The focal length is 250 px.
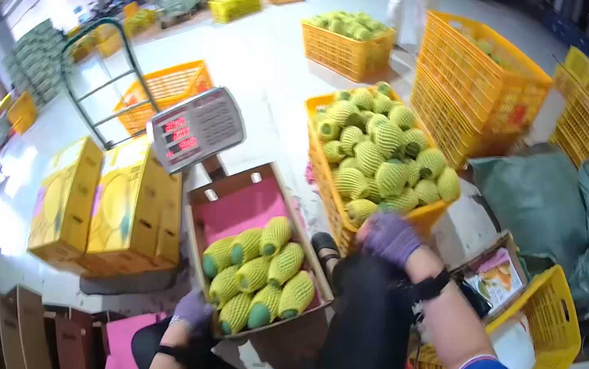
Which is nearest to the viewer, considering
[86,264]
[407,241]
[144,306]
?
[407,241]

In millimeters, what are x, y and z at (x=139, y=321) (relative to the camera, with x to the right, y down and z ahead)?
(-502, 440, 600)

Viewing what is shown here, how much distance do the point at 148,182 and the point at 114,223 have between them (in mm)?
175

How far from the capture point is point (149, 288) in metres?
0.80

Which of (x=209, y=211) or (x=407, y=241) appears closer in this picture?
(x=407, y=241)

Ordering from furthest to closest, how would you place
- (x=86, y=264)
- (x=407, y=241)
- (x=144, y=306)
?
1. (x=144, y=306)
2. (x=86, y=264)
3. (x=407, y=241)

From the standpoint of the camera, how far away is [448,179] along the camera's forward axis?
2.060 feet

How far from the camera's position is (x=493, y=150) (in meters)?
0.88

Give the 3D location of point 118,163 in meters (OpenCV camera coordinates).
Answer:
(-0.624, -0.076, 0.722)

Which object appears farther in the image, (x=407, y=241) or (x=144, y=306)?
(x=144, y=306)

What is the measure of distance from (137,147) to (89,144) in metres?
0.21

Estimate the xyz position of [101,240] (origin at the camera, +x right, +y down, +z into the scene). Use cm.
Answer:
(-58.8, 16.9, 57.4)

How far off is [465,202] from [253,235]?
94.5 centimetres

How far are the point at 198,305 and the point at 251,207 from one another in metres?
0.34

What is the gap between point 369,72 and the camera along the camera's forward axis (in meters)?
1.46

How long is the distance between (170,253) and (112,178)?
1.101 feet

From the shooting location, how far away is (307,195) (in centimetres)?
106.0

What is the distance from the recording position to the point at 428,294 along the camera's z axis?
0.32 meters

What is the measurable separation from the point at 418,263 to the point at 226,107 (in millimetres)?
553

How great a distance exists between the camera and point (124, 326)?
23.07 inches

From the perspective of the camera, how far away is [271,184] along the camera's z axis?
0.73 meters

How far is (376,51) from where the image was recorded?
1.38 metres

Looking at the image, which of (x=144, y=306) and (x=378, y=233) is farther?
(x=144, y=306)
